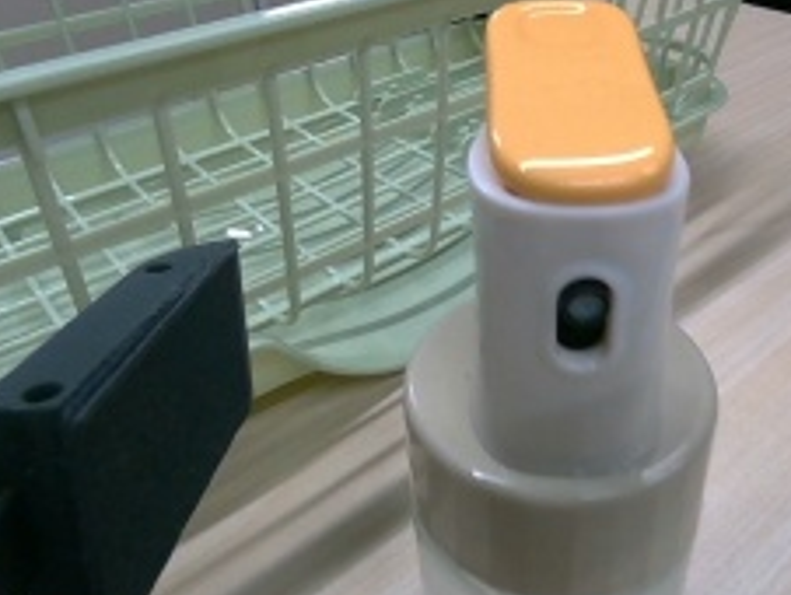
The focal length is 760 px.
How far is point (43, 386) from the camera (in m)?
0.066
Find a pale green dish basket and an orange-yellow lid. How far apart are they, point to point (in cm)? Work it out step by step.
Pale green dish basket: pixel (82, 89), depth ~ 16.6 cm
Orange-yellow lid: pixel (579, 120), depth ~ 10.9 cm
Offset in the image plane ~ 10.4 cm
Depth offset = 16.6 - 10.9 = 5.7 cm
Distance = sqrt(offset in the image plane**2 + depth offset**2) = sqrt(10.4**2 + 5.7**2) = 11.9 cm
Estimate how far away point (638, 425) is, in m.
0.124
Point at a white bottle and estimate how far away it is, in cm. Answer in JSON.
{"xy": [558, 376], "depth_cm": 11.6}
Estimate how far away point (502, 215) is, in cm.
10.4
